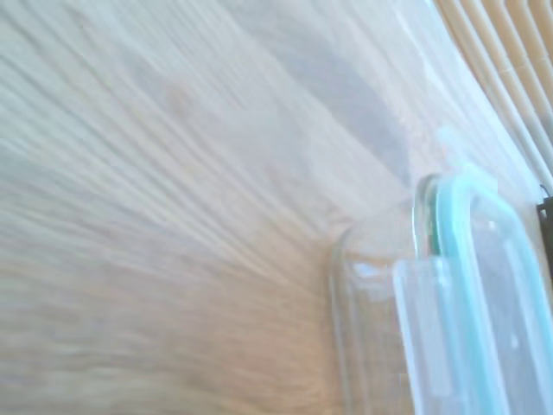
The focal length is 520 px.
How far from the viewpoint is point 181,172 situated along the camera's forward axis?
166 millimetres

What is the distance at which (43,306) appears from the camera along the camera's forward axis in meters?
0.12

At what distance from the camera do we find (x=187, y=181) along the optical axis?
0.17m

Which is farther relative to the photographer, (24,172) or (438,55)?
(438,55)

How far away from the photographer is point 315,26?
280 millimetres

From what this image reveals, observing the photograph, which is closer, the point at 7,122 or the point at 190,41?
the point at 7,122

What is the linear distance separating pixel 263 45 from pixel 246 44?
14 millimetres

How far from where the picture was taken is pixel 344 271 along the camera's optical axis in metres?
0.22

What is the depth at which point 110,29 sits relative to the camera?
0.16m

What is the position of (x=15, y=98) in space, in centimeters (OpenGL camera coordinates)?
(-6.5, 2.7, -12.6)

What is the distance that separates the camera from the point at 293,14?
0.26 m

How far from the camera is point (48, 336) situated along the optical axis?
0.385 ft

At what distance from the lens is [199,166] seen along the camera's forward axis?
0.570 ft

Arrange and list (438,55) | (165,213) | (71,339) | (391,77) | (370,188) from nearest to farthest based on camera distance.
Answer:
1. (71,339)
2. (165,213)
3. (370,188)
4. (391,77)
5. (438,55)

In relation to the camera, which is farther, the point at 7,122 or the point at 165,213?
the point at 165,213

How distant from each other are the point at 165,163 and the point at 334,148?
120 millimetres

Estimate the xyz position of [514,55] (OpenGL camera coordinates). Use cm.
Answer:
(29.4, 19.7, -66.5)

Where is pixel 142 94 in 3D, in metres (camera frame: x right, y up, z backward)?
(-0.044, 0.036, -0.161)

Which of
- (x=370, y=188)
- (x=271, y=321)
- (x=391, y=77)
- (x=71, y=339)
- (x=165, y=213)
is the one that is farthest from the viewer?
(x=391, y=77)

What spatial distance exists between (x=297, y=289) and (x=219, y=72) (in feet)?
0.29

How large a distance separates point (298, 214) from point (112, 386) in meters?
0.11

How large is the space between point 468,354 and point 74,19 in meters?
0.15

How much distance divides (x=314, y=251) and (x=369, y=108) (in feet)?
0.42
